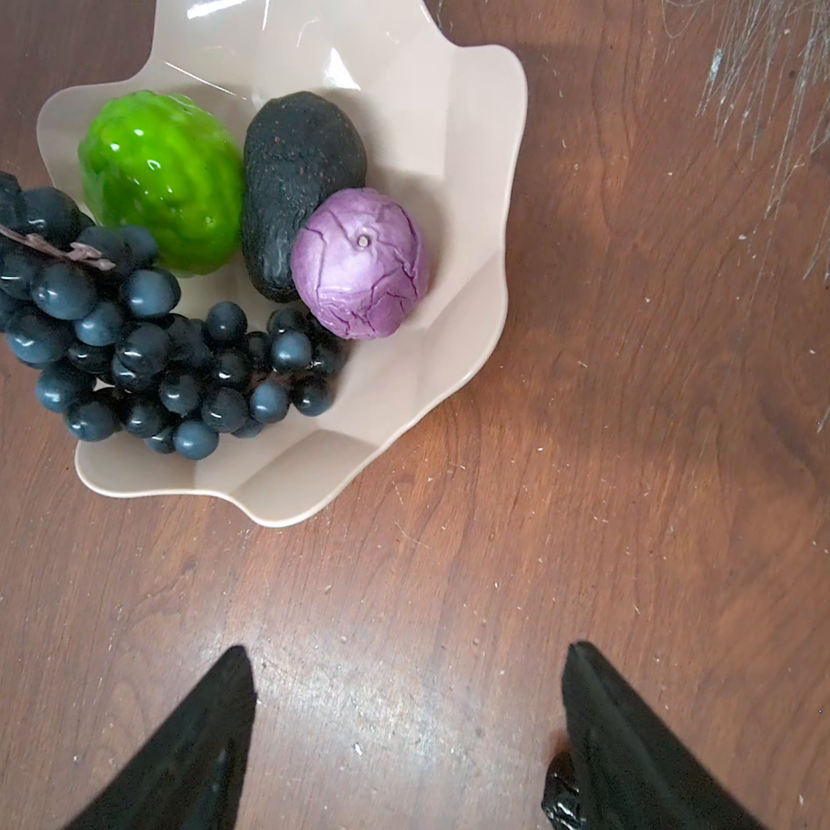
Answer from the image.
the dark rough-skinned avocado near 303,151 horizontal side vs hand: Left
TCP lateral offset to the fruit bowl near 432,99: 0.013 m to the right
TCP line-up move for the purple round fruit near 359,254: 0.018 m to the left and 0.054 m up
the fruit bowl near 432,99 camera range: 0.213 m
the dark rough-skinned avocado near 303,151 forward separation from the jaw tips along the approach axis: 0.170 m
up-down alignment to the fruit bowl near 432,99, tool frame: 0.109 m up
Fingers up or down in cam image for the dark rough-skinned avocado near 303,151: Up
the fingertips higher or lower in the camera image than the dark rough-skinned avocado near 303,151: Lower
